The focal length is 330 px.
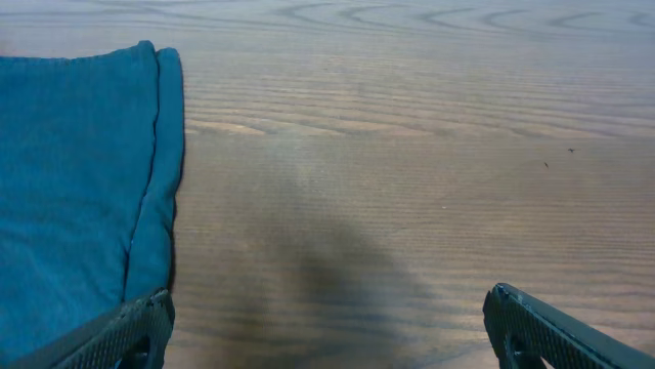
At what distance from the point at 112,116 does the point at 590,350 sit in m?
0.354

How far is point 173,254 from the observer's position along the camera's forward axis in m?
0.226

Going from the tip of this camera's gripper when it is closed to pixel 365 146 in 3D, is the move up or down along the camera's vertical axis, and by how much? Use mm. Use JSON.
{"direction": "up", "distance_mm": 69}

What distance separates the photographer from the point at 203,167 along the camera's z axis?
277 millimetres

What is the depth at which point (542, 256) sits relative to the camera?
0.785 ft

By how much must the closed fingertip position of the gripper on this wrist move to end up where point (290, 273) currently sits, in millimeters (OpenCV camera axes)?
(-26, 25, 127)

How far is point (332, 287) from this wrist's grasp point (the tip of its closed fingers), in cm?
12.7

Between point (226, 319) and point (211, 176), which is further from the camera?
point (211, 176)

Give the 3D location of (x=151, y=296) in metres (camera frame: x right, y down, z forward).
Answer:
(-0.045, 0.029, 0.084)

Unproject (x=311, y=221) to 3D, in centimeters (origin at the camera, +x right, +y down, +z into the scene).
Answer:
(-1.4, 2.8, 24.9)

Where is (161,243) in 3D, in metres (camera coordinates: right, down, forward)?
(-0.110, 0.038, 0.215)

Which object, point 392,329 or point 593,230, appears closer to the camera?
point 392,329

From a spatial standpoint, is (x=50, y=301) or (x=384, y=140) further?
(x=384, y=140)

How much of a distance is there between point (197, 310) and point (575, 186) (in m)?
0.314

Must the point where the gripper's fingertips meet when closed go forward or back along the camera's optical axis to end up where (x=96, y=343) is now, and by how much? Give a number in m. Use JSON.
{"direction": "back", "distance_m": 0.031}

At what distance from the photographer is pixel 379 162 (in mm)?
290

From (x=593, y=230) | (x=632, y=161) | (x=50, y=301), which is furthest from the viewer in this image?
(x=632, y=161)

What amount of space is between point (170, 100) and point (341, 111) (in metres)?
0.165

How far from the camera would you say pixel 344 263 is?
22.9 cm

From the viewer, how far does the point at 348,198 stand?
0.264 meters

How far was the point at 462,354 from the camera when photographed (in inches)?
7.71

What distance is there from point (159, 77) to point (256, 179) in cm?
16.8

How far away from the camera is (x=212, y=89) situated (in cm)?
34.5

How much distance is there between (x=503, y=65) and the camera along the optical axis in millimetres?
404

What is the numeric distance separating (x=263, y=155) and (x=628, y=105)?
0.399 metres

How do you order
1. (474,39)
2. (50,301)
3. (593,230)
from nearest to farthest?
1. (50,301)
2. (593,230)
3. (474,39)

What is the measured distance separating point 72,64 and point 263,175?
25.7 centimetres
